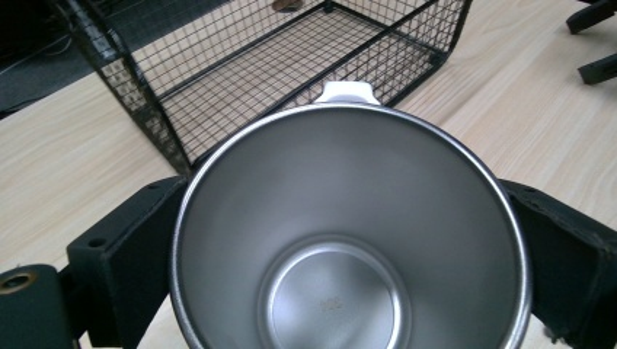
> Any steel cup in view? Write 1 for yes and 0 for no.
1
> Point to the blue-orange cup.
Not in view.
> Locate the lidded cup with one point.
Lidded cup not visible.
